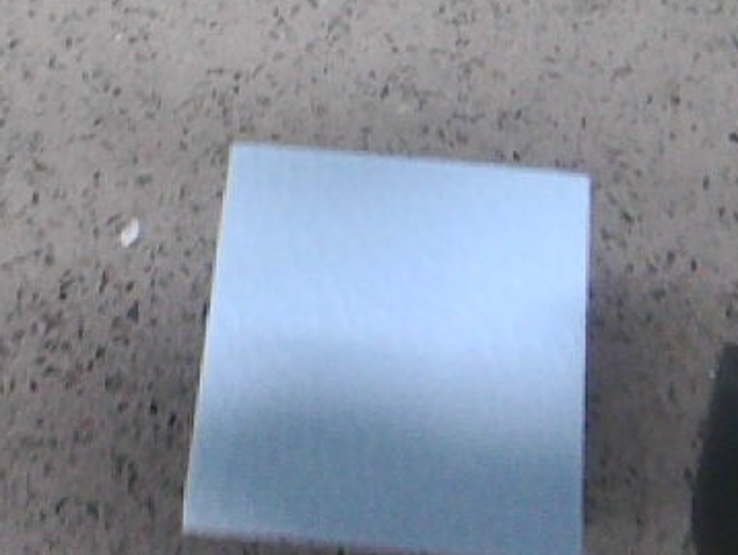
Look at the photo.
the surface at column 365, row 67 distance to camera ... 235 mm.
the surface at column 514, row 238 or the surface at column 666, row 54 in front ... The surface at column 514, row 238.
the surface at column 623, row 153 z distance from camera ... 232 mm.
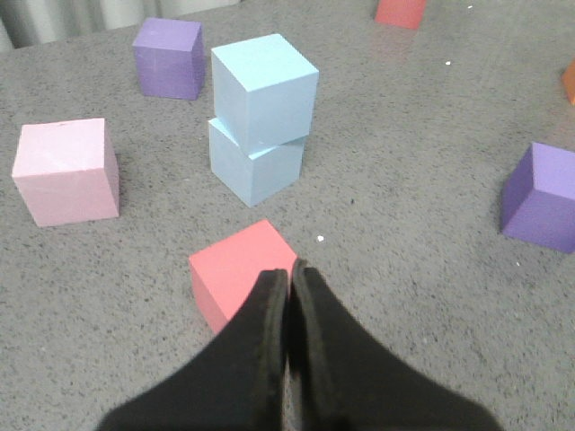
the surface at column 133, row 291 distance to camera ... 329 mm.
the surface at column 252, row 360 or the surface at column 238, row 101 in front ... The surface at column 252, row 360.
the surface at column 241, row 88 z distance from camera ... 309 mm.
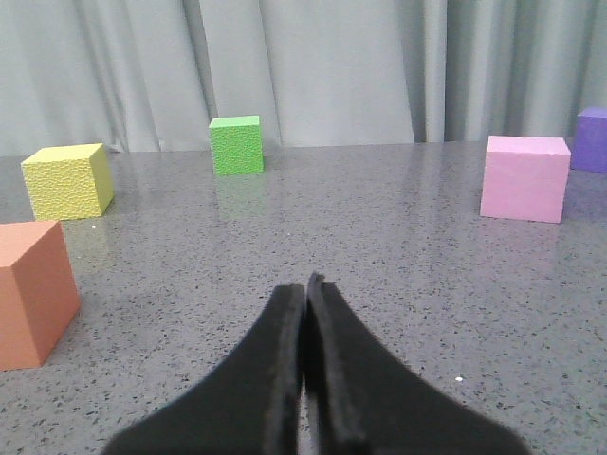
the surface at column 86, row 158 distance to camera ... 440 mm.
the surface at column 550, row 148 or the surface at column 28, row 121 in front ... The surface at column 550, row 148.
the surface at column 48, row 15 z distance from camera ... 638 mm.
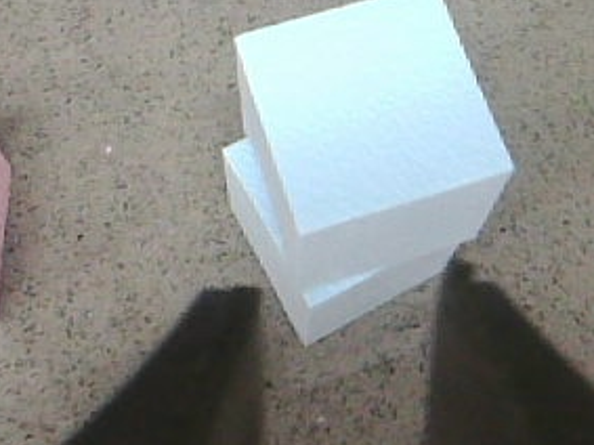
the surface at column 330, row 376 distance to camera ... 372 mm.
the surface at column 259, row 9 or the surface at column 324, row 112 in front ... The surface at column 324, row 112.
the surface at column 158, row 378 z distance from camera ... 97 mm.
